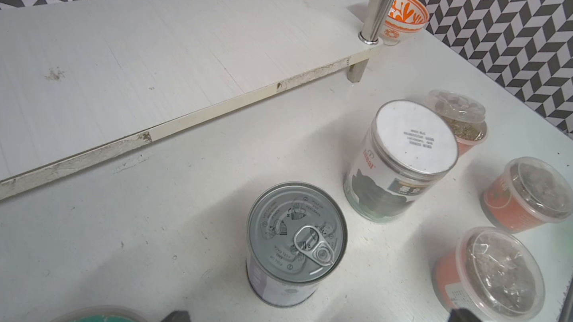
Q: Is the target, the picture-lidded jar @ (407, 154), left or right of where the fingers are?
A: Right.
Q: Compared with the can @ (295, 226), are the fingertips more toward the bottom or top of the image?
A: Bottom.
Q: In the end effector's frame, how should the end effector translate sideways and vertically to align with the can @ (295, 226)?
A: 0.6 cm left, 4.1 cm down.
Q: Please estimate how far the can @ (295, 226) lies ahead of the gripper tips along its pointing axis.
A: Approximately 9.4 cm.
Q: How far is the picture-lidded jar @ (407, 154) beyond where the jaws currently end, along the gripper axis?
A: Approximately 15.0 cm.
